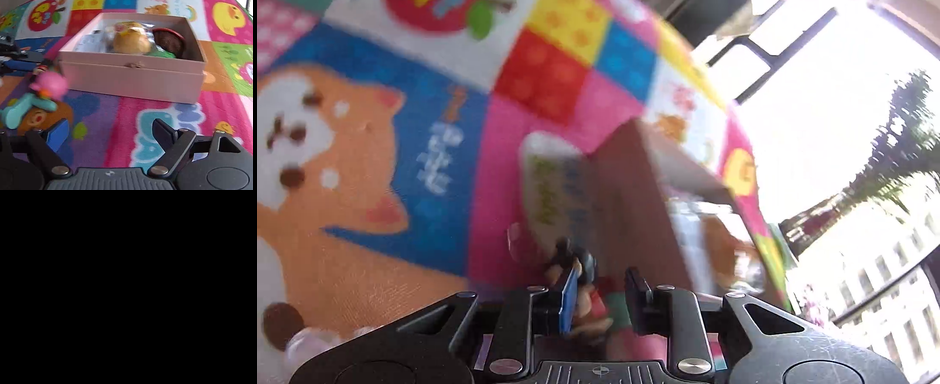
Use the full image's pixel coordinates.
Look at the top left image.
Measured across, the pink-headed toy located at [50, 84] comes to 48 mm.
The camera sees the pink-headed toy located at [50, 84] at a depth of 224 mm.
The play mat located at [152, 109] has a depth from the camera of 218 mm.
